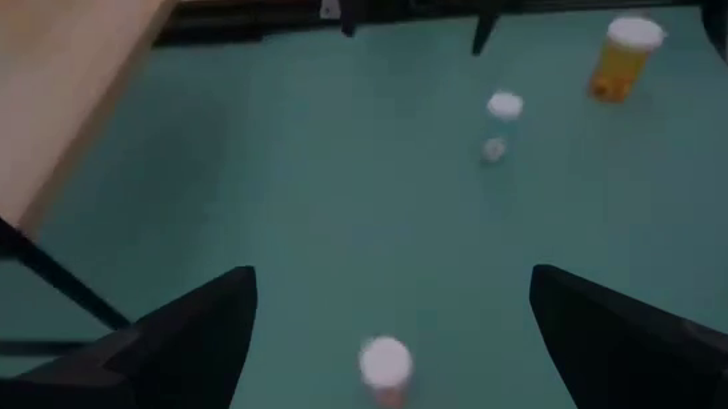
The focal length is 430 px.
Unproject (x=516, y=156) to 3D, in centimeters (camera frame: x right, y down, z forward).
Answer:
(13.9, -4.3, 39.6)

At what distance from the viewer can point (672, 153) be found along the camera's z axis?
38.5 centimetres

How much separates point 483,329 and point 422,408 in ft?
0.226

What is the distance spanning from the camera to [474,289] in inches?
12.56

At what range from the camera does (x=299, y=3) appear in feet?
1.850

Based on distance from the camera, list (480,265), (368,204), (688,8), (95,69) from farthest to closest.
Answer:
(688,8) → (368,204) → (480,265) → (95,69)

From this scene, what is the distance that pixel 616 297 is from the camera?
84 mm

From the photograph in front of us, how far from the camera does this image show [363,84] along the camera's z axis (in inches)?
18.70

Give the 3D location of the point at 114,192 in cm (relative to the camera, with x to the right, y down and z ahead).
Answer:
(-23.9, -1.1, 40.6)

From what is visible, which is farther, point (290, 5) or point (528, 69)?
point (290, 5)

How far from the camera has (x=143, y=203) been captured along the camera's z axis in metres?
0.394

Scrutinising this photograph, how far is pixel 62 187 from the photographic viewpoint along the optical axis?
0.217 m

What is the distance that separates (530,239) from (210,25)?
462 mm

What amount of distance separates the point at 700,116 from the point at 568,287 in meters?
0.433

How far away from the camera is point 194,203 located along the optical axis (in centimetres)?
39.0

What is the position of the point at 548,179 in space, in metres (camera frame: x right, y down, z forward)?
(0.160, -0.022, 0.378)

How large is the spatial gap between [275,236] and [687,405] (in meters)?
0.322

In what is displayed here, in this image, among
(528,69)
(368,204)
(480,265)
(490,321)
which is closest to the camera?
(490,321)

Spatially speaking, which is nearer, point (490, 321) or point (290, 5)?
point (490, 321)

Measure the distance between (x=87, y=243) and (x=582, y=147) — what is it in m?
0.451

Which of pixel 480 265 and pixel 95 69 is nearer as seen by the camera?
pixel 95 69

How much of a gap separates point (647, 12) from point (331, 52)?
37.3 cm

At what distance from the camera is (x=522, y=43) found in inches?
19.59
